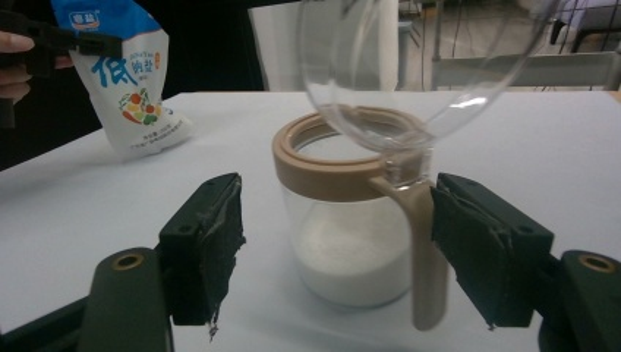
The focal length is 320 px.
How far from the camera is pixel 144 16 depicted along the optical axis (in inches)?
13.95

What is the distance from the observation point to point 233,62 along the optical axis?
159.8cm

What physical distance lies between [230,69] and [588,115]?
4.948 feet

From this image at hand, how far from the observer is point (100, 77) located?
1.155ft

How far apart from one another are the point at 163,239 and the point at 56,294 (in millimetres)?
220

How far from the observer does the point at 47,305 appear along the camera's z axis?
21.2 cm

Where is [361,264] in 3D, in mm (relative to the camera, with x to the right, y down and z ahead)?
(26, 45, 162)

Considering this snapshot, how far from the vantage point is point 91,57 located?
0.344m

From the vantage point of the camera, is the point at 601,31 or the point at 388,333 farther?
the point at 601,31

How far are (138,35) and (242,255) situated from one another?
285mm

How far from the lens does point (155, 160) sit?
1.280ft

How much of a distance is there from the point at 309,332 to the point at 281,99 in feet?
1.420

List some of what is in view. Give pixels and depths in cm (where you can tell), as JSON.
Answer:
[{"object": "raised lid", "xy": [409, 66]}, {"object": "jar", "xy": [352, 242], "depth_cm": 15.5}]

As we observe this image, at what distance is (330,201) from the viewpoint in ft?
0.462

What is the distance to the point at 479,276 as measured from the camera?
2.96 inches

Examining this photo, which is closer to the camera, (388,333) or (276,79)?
(388,333)

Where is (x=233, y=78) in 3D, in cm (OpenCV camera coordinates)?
(-39.0, -49.6, 162.6)
